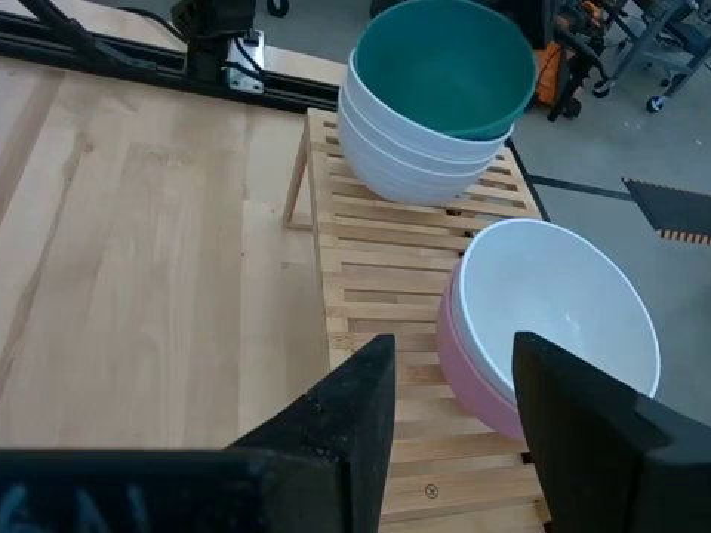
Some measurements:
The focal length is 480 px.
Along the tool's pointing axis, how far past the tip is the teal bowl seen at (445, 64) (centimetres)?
38.0 centimetres
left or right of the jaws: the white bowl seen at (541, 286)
Right
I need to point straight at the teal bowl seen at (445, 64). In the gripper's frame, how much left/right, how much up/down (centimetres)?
2.3 centimetres to the right / 7.8 centimetres up
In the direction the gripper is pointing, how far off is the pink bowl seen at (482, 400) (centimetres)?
14.6 centimetres
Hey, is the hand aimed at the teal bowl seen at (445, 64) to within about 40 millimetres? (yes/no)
No
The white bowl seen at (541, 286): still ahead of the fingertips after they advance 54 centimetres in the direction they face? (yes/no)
No
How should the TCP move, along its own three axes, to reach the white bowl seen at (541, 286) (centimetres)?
9.0 centimetres to the right / 8.4 centimetres down / 23.9 centimetres forward
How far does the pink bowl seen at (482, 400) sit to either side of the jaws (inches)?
1.3 inches to the right
